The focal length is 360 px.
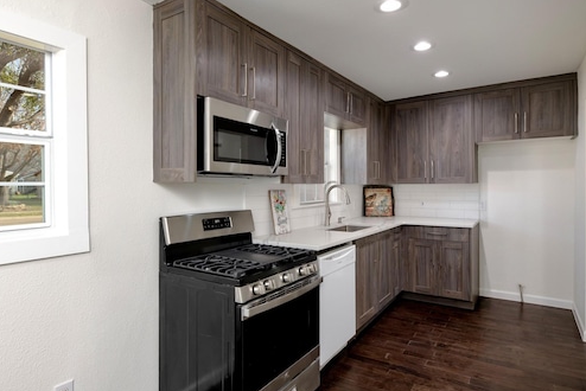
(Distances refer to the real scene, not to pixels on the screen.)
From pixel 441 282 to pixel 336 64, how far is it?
2.54 meters

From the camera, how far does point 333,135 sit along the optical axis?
13.3ft

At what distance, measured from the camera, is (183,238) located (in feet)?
7.20

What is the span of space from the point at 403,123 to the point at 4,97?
3.82m

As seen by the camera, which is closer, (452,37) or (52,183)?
(52,183)

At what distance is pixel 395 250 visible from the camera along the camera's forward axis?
385 centimetres

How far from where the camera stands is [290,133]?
2.69 meters

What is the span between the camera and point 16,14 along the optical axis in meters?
1.59

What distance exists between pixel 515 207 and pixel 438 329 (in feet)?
5.92

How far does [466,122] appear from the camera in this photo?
12.9 feet

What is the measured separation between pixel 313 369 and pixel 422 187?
3021 mm

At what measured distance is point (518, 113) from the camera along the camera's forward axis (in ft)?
11.9

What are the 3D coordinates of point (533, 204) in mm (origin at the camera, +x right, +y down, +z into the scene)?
(2702, 100, 3896)

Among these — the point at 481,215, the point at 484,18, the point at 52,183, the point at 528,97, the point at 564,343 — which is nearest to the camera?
the point at 52,183

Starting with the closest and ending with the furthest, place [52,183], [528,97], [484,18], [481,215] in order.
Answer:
[52,183] < [484,18] < [528,97] < [481,215]

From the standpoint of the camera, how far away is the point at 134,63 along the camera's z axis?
2044mm

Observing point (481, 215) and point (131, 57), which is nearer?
point (131, 57)

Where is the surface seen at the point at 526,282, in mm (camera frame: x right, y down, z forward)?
(2669, 997, 3972)

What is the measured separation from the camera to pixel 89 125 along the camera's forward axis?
6.07ft

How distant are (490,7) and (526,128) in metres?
1.99

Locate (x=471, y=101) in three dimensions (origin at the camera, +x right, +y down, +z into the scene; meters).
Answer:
(1.99, -1.05, 3.88)

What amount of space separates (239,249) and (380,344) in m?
1.51

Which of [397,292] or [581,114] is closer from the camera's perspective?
[581,114]
